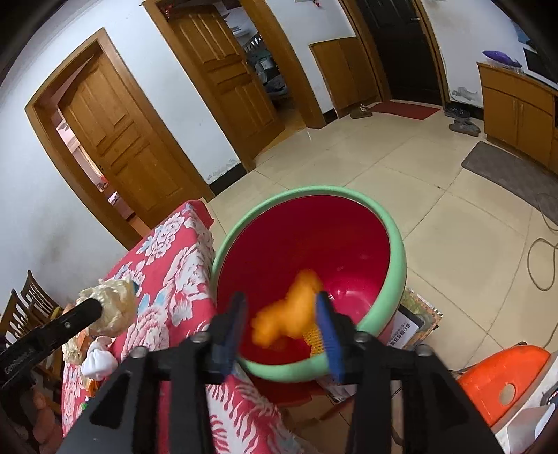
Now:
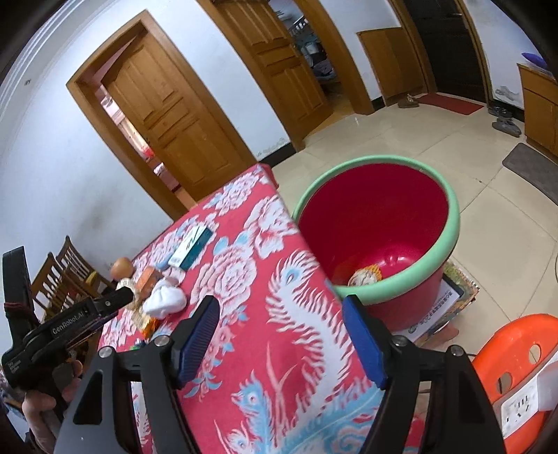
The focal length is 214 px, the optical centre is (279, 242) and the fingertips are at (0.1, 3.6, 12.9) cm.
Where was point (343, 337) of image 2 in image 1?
[245, 431]
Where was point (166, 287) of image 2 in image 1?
[98, 350]
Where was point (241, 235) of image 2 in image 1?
[160, 293]
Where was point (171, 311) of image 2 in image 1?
[104, 374]
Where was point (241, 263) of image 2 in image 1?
[157, 329]
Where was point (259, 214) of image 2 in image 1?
[177, 269]
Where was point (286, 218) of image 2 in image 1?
[199, 277]
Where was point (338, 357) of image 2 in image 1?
[241, 450]
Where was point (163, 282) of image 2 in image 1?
[95, 344]
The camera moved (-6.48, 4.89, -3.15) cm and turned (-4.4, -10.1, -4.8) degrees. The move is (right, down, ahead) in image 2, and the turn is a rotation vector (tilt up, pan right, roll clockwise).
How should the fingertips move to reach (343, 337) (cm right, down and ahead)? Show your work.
Match in image 1: (245, 431)
Lens distortion: too large to triangulate
Estimated depth ≈ 15.0 cm
Right of the camera ≈ 5.0 cm
Down from the camera ≈ 7.3 cm
Offset = (right, down, depth) - fingertips = (5.0, 7.3, 15.0) - (0.1, 3.6, 12.9) = (4.9, 3.7, 2.1) cm
Between the fingers? no
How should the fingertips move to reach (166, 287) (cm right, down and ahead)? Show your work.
Match in image 1: (98, 350)
Lens distortion: too large to triangulate
Estimated depth ≈ 26.6 cm
Right of the camera ≈ -15.8 cm
Down from the camera ≈ 6.3 cm
Offset = (right, down, depth) - fingertips = (-15.8, 6.3, 26.6) - (0.1, 3.6, 12.9) = (-15.9, 2.7, 13.7) cm
Between the fingers? no
